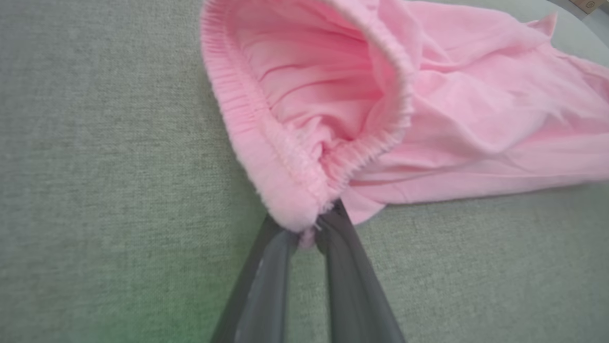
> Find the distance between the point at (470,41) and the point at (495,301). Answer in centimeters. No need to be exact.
It's about 16 cm.
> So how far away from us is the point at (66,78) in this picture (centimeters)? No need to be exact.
It's 10 cm away.
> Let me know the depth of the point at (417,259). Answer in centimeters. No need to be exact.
It's 12 cm away.
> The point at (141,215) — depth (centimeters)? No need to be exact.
9 cm or so.
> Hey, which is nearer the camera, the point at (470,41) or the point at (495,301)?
The point at (495,301).
